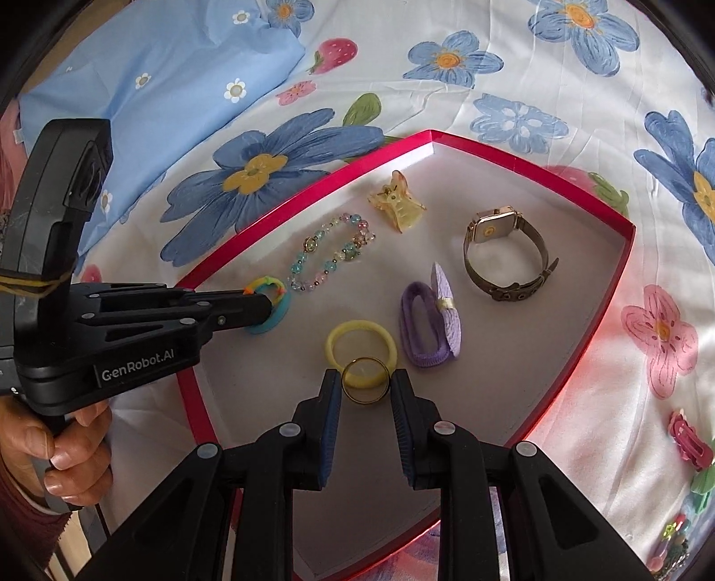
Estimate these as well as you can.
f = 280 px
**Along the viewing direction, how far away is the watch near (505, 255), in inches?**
6.2 inches

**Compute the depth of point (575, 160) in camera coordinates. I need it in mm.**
186 millimeters

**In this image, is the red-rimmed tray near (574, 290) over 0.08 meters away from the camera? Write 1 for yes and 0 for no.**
1

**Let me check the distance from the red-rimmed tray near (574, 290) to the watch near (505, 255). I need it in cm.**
5.1 centimeters

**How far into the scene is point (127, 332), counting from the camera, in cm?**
7.7 centimeters

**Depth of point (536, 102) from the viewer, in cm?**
22.2 centimeters

